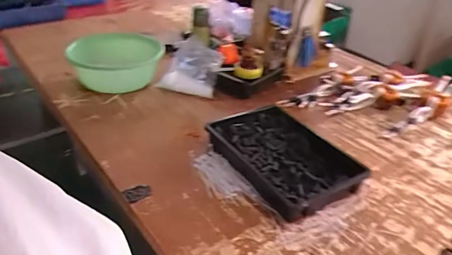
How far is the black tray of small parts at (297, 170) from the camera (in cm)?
99.2
